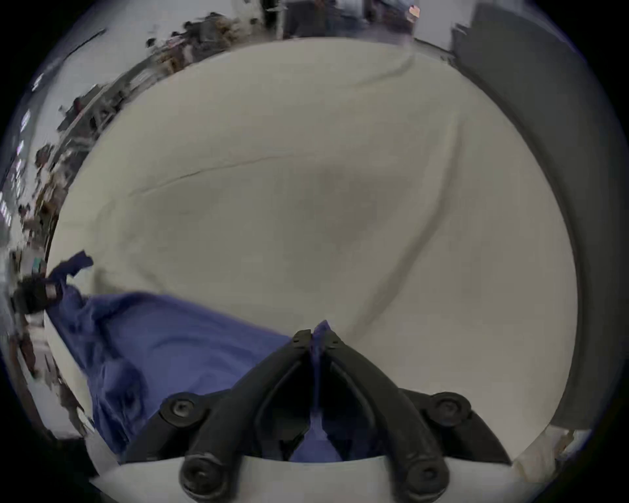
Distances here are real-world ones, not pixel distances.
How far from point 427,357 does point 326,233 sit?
5.90 inches

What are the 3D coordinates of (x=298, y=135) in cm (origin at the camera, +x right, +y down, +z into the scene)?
(-2.0, -14.8, 20.6)

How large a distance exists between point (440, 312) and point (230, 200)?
0.240 m

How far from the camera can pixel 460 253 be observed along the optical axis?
157 millimetres

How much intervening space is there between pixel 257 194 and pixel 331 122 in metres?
0.145

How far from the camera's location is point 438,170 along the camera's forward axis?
18.6 cm

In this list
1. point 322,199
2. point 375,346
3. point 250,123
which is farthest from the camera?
point 250,123

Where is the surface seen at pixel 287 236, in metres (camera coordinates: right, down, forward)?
(-0.024, -0.014, 0.168)

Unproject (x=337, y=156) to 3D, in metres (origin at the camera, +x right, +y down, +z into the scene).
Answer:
(0.026, -0.108, 0.193)

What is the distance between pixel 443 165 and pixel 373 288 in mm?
190

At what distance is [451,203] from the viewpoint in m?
0.173

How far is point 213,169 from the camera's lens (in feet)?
0.648

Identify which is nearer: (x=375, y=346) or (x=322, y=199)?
(x=375, y=346)

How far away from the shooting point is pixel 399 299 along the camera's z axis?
0.149m

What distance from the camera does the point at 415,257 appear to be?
0.518 ft

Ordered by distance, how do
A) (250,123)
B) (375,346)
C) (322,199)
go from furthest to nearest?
1. (250,123)
2. (322,199)
3. (375,346)

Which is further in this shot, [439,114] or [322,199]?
[439,114]

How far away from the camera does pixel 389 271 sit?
0.155 m

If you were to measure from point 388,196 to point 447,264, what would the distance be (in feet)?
0.302

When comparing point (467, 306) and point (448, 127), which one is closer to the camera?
point (467, 306)

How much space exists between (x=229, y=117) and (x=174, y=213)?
184 mm

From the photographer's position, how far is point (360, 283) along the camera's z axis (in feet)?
0.504

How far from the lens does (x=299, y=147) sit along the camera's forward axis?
19.9 centimetres
